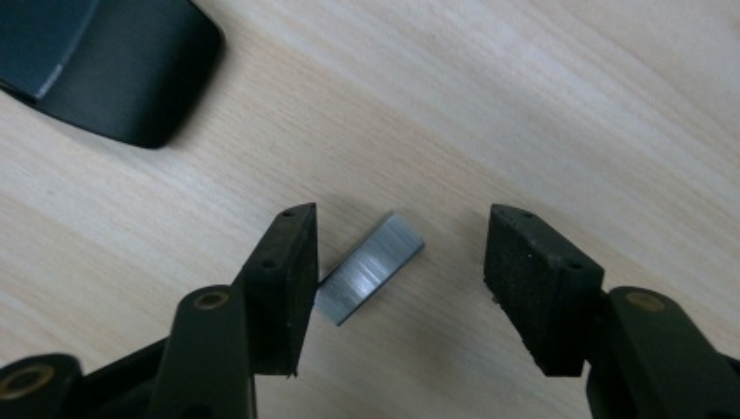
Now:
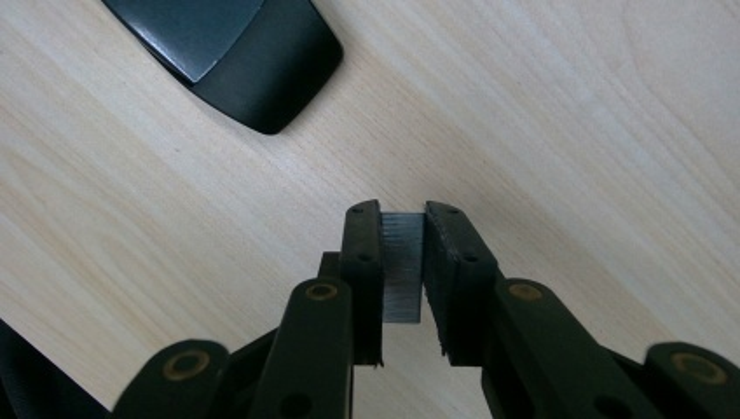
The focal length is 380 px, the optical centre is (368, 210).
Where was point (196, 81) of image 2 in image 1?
[40, 96]
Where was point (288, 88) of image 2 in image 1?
[163, 86]
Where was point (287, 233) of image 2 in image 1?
[203, 265]
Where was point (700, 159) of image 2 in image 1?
[649, 82]
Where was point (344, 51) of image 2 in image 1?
[225, 36]
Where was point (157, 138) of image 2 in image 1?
[22, 183]
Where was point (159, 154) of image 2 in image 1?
[28, 202]
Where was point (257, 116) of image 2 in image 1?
[129, 126]
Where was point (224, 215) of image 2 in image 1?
[123, 260]
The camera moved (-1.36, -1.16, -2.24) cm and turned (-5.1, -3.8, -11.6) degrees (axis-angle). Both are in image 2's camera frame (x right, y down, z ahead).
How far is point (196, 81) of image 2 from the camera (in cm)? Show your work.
Match in image 1: (40, 96)
Lens distortion: small
Corrected for the turn = (40, 96) rotated by (5.1, 3.8, 11.6) degrees = (102, 4)
Disparity in x = 102 - 196 = -94 px
Pixels from centre = 102 - 368 = -266 px
Depth = (focal length * move right - pixels from centre * move ahead) / disparity = (380 * (-1.36) - (-266) * (-2.24)) / (-94) = (-516.8 - 595.84) / (-94) = -1112.64 / (-94) = 11.8 cm
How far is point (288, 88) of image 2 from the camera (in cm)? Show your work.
Match in image 1: (163, 86)
Lens distortion: small
Corrected for the turn = (163, 86) rotated by (5.1, 3.8, 11.6) degrees = (220, 15)
Disparity in y = 15 - 88 = -73 px
Pixels from centre = 15 - 210 = -195 px
Depth = (focal length * move down - pixels from centre * move ahead) / disparity = (380 * (-1.16) - (-195) * (-2.24)) / (-73) = (-440.8 - 436.8) / (-73) = -877.6 / (-73) = 12.0 cm
